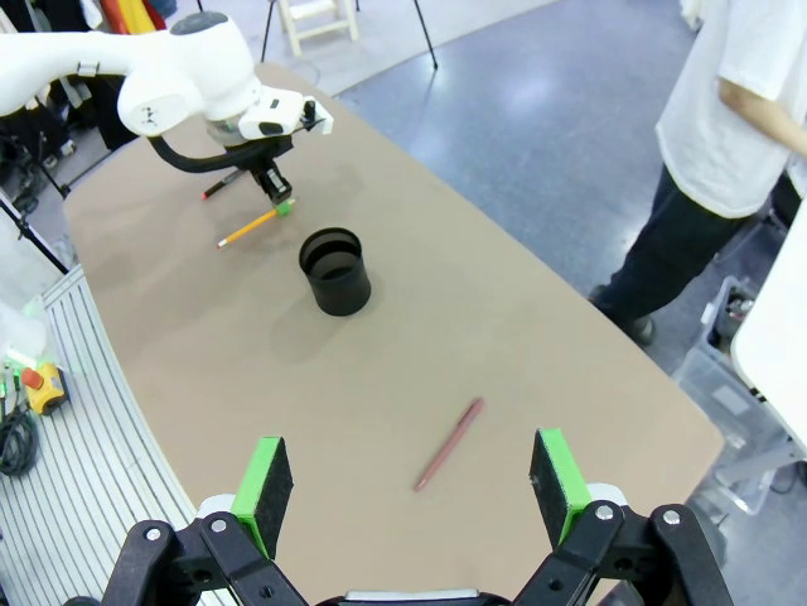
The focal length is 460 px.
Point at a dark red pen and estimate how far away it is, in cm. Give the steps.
Pixel: (450, 445)
Edge pixels: (415, 491), (481, 398)
Size in the image = sqrt((481 - 415)**2 + (491 - 398)**2) = 114 px
Actual size ~ 14.2 cm
Depth = focal length * actual size / size in the image = 460 * 14.2 / 114 = 57.3 cm
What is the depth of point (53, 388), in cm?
70.3
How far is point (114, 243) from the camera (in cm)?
73.6
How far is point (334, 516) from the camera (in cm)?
51.6
